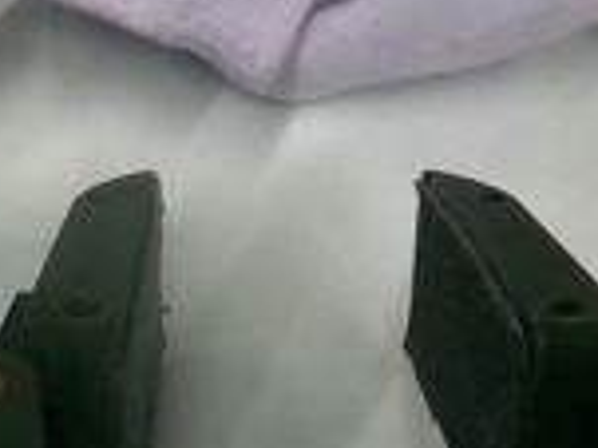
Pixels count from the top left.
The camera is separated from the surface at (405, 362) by 0.116m.
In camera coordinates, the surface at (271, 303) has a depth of 0.116m.
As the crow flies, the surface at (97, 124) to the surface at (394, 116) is 0.044m.
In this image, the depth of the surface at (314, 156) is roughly 0.126m.
